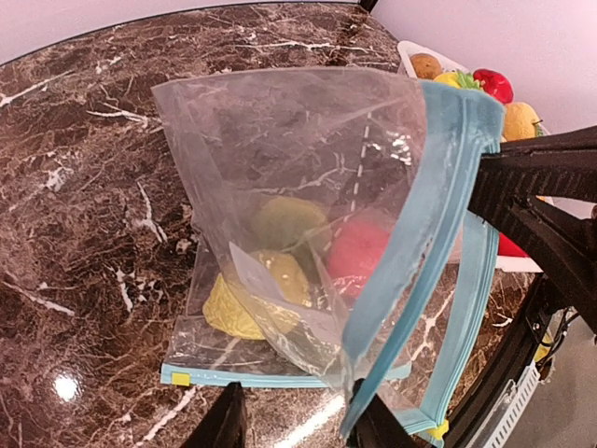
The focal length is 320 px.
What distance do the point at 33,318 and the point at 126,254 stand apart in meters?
0.11

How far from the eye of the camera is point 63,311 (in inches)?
9.01

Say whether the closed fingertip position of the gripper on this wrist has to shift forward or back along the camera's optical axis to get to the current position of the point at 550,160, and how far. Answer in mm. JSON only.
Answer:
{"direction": "back", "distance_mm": 27}

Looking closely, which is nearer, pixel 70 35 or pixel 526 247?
pixel 526 247

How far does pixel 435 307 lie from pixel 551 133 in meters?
0.49

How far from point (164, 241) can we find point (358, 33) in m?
0.56

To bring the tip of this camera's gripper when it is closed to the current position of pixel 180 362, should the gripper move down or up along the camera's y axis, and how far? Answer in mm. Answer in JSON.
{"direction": "down", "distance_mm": 60}

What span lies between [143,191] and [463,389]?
0.44 metres

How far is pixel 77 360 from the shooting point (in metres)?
0.22

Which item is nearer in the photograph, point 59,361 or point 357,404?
point 357,404

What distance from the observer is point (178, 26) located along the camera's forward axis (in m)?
0.41

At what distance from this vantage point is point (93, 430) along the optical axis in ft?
0.65

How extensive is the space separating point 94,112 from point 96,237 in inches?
6.23

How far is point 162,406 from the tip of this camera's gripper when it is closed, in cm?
20.2

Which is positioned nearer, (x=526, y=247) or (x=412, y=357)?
(x=526, y=247)

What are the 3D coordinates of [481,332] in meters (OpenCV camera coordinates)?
(0.263, 0.148, 0.370)

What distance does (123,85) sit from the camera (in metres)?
0.34

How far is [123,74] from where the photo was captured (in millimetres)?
345

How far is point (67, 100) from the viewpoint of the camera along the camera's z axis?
1.001 feet

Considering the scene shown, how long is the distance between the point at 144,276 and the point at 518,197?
0.923ft

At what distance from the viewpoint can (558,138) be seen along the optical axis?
2.69 inches

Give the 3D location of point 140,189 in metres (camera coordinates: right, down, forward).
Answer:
(-0.151, -0.037, 0.298)

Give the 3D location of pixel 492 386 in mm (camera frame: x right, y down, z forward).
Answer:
(278, 222, 340)

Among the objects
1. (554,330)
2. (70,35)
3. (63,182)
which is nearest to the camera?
(63,182)

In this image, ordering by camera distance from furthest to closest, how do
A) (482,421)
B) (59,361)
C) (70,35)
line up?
(70,35) → (482,421) → (59,361)

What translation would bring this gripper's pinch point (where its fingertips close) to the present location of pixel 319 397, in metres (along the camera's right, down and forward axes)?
(0.025, 0.109, 0.182)

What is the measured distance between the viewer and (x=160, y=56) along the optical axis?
0.38 metres
